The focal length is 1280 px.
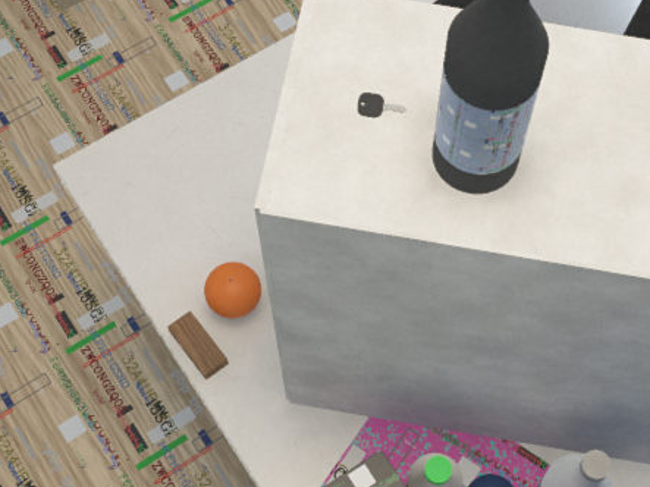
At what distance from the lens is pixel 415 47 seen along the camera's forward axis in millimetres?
1144

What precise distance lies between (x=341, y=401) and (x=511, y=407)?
22.4cm

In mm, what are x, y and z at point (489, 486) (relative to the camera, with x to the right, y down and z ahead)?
(196, 290, 1526)

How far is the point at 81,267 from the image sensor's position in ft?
8.531

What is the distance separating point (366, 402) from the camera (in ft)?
5.151

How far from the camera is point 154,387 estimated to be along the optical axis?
2.502 m

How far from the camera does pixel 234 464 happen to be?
8.012ft

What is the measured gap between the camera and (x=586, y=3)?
1.637m

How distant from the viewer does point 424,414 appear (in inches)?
61.85

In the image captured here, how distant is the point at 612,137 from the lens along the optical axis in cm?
110.6

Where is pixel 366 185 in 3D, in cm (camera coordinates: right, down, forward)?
(3.5, -4.9, 109.2)

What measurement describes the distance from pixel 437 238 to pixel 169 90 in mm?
1763

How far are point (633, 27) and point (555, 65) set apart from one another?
0.720ft

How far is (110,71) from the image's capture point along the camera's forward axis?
2772 mm

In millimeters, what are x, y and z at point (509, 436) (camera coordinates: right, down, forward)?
(231, 242, 1594)
